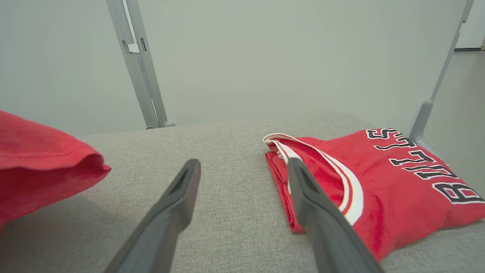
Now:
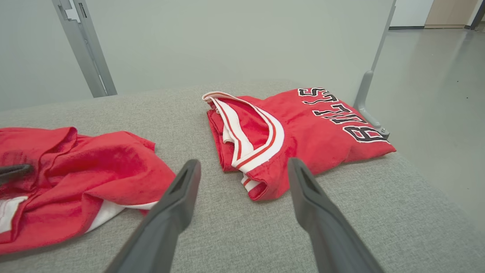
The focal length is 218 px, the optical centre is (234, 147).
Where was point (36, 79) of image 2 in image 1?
[96, 105]
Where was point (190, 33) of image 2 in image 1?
[240, 64]
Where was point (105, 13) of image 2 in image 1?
[162, 47]
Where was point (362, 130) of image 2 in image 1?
[455, 188]
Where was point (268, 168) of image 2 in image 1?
hidden
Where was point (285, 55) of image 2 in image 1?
[336, 84]
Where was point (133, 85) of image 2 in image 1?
[182, 113]
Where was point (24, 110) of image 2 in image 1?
[86, 140]
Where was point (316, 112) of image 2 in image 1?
[394, 161]
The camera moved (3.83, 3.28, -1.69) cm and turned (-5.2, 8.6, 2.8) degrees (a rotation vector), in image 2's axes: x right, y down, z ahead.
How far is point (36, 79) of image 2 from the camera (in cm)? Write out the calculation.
Same point in image 1: (96, 105)
Lens distortion: too large to triangulate
Depth by eye ≈ 60.9 cm
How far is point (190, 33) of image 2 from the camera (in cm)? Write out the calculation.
Same point in image 1: (240, 64)
Lens distortion: small
Without the rotation = (240, 64) rotated by (5.2, -8.6, -2.8) degrees = (202, 40)
Parallax in x = 202 - 190 = 12 px
Pixels from centre = 202 - 234 = -32 px
Depth = (focal length × move right - pixels from centre × move ahead) / parallax = (218 × 3.83 - (-32) × (-1.69)) / 12 = (834.94 - 54.08) / 12 = 780.86 / 12 = 65.1 cm
